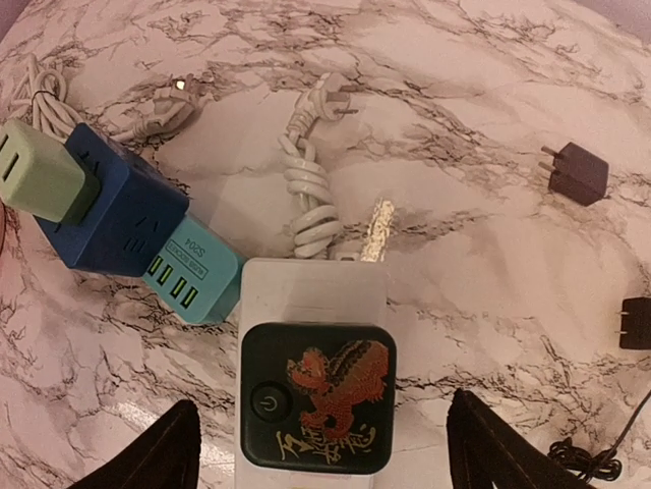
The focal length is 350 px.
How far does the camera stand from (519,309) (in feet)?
0.630

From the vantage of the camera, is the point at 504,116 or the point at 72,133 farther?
the point at 504,116

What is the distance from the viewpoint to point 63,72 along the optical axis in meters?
0.298

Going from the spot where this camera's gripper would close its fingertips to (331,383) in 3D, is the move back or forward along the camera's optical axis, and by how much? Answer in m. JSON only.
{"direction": "forward", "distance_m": 0.021}

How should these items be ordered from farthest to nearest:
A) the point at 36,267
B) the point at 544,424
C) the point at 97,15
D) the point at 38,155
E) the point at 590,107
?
the point at 97,15
the point at 36,267
the point at 590,107
the point at 544,424
the point at 38,155

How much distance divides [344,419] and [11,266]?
34.0 centimetres

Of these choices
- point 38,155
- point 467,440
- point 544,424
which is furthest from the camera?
point 544,424

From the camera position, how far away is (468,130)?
22.0cm

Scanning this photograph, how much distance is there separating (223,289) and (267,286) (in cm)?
2.5

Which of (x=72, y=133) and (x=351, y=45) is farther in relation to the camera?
(x=351, y=45)

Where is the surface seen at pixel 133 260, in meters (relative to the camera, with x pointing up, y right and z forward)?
(-0.010, -0.102, 0.178)

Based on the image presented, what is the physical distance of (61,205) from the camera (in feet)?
0.405

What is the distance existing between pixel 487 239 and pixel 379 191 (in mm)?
76

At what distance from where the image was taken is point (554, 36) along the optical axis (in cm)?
22.8

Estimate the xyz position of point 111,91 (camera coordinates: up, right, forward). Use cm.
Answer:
(14.3, -19.5, 27.3)

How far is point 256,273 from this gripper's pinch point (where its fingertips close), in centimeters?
10.5

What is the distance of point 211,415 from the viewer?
20.3cm

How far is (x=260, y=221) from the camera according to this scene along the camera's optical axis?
225mm

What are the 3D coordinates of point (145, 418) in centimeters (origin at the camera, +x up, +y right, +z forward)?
(-12.5, -12.1, 20.7)

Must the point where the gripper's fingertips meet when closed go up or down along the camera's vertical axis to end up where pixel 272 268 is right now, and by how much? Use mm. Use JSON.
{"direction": "up", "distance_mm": 38}

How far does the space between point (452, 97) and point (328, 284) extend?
0.533 feet

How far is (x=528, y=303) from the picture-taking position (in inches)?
7.56

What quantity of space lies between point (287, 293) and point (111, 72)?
28.8 cm

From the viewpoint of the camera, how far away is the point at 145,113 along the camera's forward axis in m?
0.259

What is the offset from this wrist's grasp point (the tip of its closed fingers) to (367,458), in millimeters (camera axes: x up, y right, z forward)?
(-25, 17, 14)

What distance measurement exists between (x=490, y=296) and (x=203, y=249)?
0.174 meters

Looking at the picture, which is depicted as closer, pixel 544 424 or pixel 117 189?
pixel 117 189
